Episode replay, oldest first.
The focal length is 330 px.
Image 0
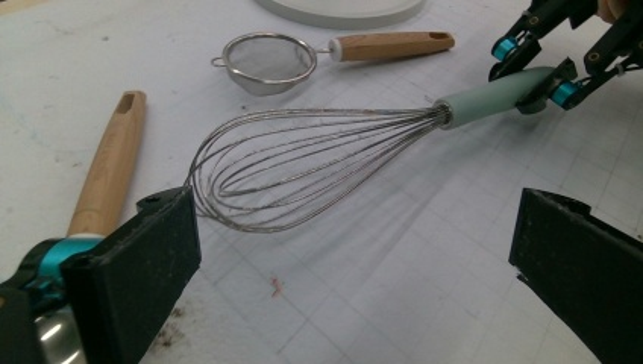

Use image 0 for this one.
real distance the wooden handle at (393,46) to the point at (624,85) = 21 cm
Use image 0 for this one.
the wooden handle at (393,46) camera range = 28 cm
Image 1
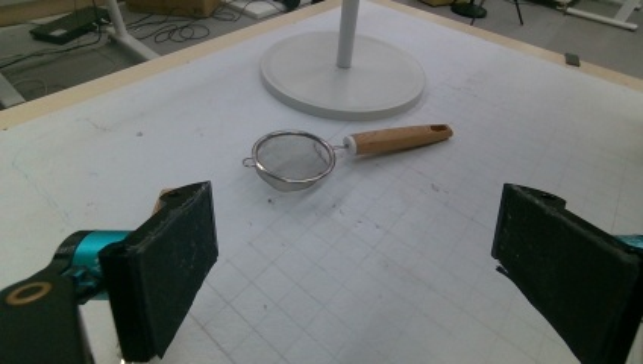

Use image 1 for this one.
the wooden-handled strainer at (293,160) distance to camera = 30 cm
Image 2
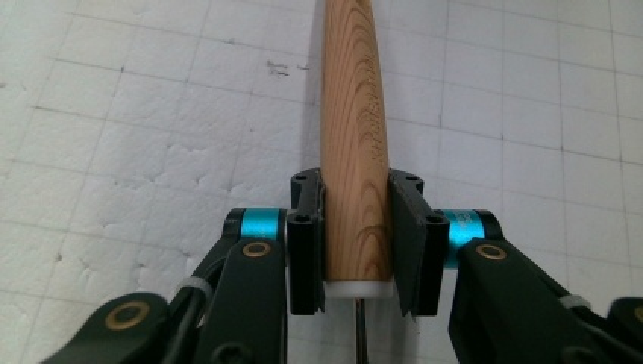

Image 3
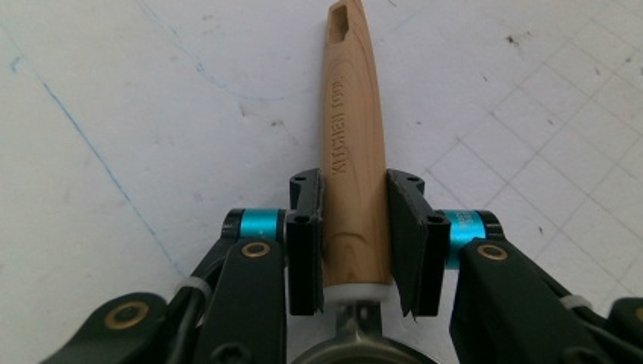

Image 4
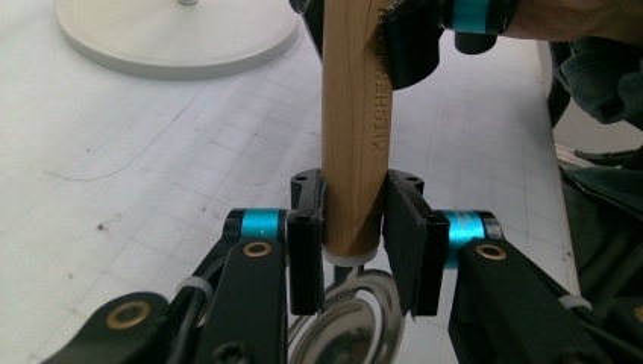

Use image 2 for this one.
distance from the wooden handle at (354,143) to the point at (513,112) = 8 cm
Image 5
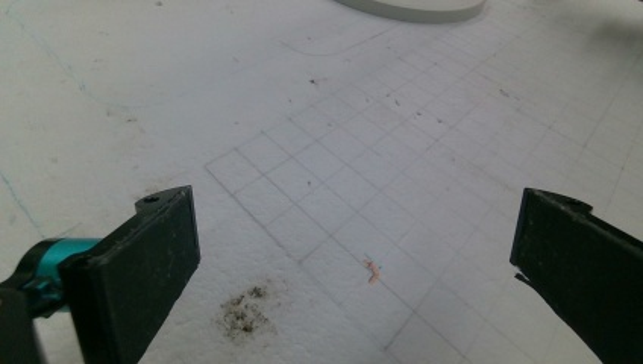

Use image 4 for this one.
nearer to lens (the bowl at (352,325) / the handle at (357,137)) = The handle
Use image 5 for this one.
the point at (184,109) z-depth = 19 cm
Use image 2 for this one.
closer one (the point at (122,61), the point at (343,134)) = The point at (343,134)
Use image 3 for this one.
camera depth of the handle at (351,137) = 9 cm
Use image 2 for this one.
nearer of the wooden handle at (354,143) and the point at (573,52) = The wooden handle at (354,143)
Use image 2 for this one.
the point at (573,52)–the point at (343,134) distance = 12 cm
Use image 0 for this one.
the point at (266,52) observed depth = 28 cm
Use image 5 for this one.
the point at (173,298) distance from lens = 8 cm
